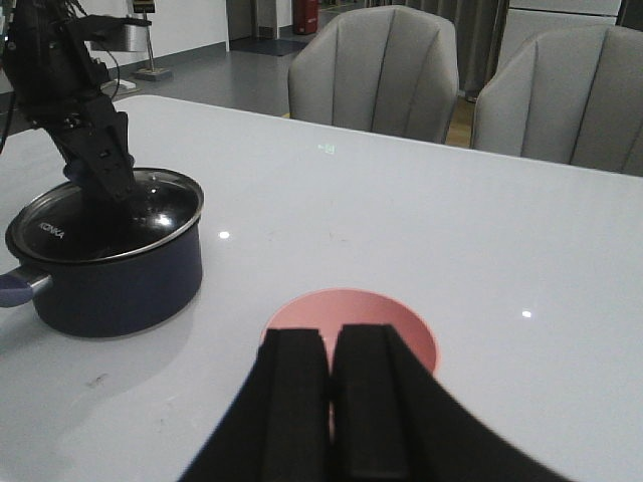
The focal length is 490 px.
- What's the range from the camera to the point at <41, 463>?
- 34.7cm
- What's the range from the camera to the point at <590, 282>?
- 54.5cm
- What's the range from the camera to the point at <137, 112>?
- 102.8cm
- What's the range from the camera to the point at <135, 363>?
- 43.1cm
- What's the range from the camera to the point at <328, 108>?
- 144.3cm
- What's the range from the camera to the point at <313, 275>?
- 54.7cm
